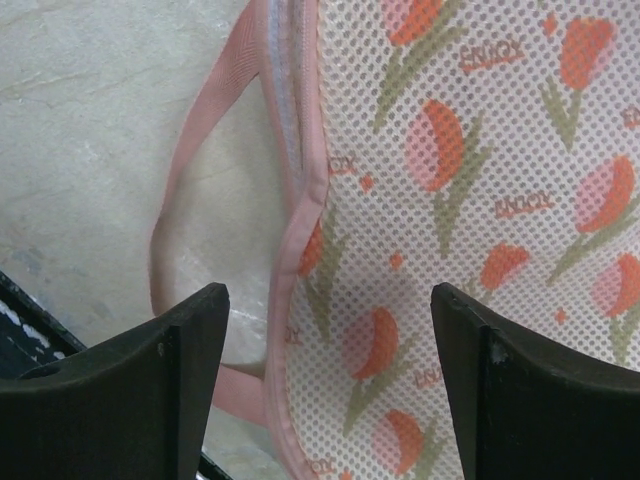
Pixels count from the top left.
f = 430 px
Distance of the point at [482, 429] from the lens (centimetres)? Answer: 9.9 centimetres.
Checking: how far is the point at [432, 161] from my camera right now (centimetres)? Answer: 14.4 centimetres.
Say the depth of the point at [41, 361]. Use centimetres. Answer: 19.5 centimetres.
Which is the closer of the two, the point at [544, 357] or the point at [169, 64]? Answer: The point at [544, 357].
From the point at [169, 64], how far is the point at [310, 263] (centimetres)? Answer: 9.9 centimetres.
I'd like the distance from the camera to the point at [322, 253]. Use centimetres. Answer: 15.0 centimetres.
